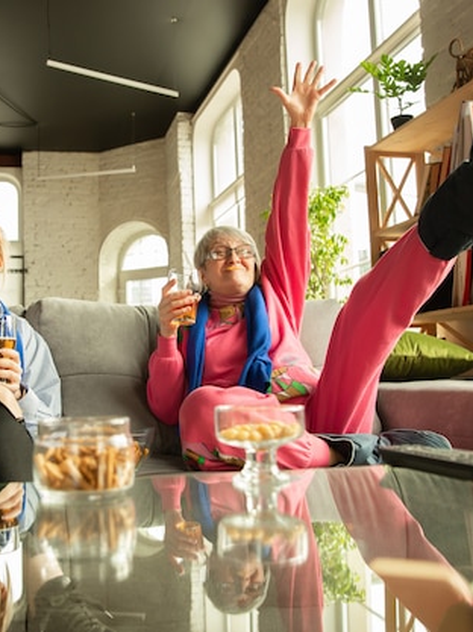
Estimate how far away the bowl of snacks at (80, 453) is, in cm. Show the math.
Edge pixels: (33, 458), (139, 457)
Physical size: about 12.7 cm
Size in the image = sqrt((139 - 33)^2 + (458 - 457)^2) = 106 px
Focal length: about 670 px
Distance from the camera = focal length * physical size / size in the image = 670 * 12.7 / 106 = 80.3 cm
